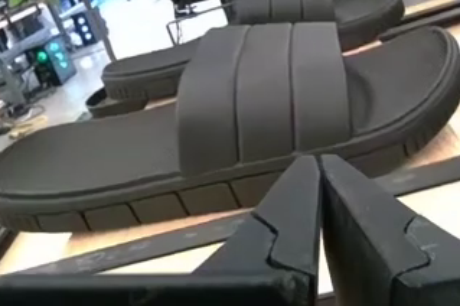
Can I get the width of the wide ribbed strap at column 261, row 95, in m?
about 0.072 meters

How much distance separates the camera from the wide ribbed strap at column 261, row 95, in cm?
about 19.4 centimeters

